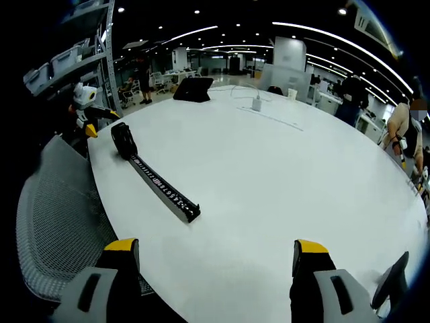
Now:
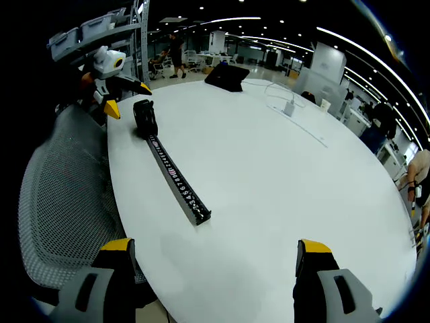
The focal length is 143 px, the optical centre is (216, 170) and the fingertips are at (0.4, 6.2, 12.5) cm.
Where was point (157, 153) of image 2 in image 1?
[140, 169]
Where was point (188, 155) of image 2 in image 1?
[170, 166]
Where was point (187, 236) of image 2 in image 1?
[181, 234]
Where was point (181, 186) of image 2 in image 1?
[166, 191]
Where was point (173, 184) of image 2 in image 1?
[159, 191]
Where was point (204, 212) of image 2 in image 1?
[193, 208]
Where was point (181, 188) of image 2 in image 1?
[167, 192]
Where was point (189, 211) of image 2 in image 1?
[179, 211]
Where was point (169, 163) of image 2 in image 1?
[153, 174]
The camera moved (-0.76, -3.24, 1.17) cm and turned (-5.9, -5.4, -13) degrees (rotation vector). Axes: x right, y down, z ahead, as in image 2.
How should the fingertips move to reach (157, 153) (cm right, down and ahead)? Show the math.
In image 1: (140, 169)
Lens distortion: too large to triangulate
Depth by eye ≈ 26.9 cm
Right of the camera ≈ -11.8 cm
Down from the camera ≈ -3.4 cm
Offset = (right, down, depth) - fingertips = (-11.8, -3.4, 26.9) - (0.4, 6.2, 12.5) = (-12.2, -9.6, 14.4) cm
Would closing now pinch that exact spot? no
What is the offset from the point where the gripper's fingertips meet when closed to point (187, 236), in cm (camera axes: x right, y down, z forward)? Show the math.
In image 1: (181, 234)
Lens distortion: small
Corrected for the turn = (181, 234) rotated by (5.9, 5.4, 13) degrees = (185, 209)
Disparity in y = 209 - 236 = -27 px
Pixels from centre = 209 - 170 = 39 px
Depth = (focal length * move down - pixels from centre * move ahead) / disparity = (143 * (-3.24) - 39 * 1.17) / (-27) = (-463.32 - 45.63) / (-27) = -508.95 / (-27) = 18.8 cm
Right of the camera ≈ -4.3 cm
Down from the camera ≈ 9.5 cm
Offset = (right, down, depth) - fingertips = (-4.3, 9.5, 18.8) - (0.4, 6.2, 12.5) = (-4.7, 3.3, 6.3) cm
Would closing now pinch that exact spot? no
